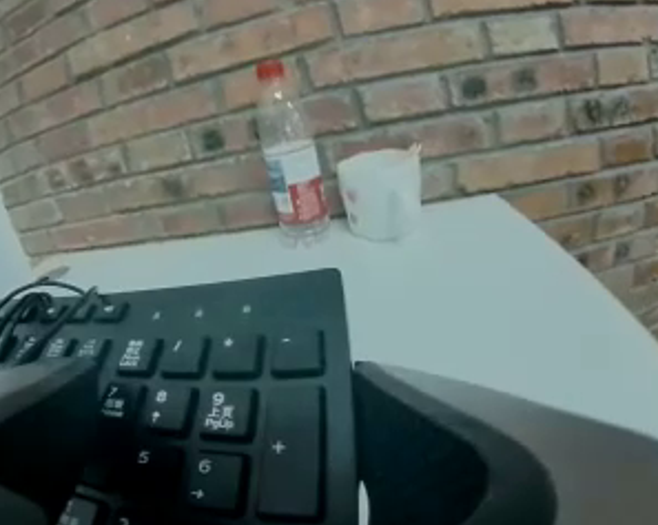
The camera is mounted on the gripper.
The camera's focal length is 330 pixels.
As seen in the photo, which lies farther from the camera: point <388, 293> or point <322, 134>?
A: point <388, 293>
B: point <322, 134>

B

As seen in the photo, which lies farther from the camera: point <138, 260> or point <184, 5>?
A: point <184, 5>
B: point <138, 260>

B

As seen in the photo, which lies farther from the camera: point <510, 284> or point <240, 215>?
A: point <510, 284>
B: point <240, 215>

B

